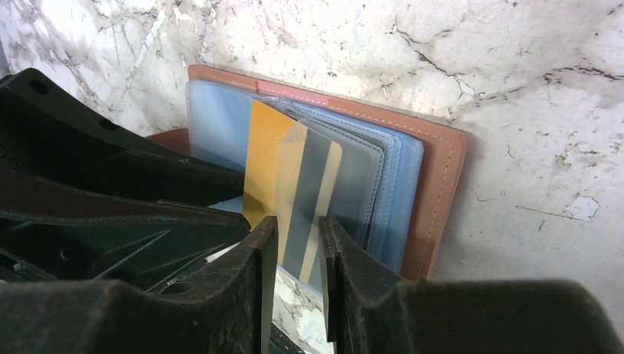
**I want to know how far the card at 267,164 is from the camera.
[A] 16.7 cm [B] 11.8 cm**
A

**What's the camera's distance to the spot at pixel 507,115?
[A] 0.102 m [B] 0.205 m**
A

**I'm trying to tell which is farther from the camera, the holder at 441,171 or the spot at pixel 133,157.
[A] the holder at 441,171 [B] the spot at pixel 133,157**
B

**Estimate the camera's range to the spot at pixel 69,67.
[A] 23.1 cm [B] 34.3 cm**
B

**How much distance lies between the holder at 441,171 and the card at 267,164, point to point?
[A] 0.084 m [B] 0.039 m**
A

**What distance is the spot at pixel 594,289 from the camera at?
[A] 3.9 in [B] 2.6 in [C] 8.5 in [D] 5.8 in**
A

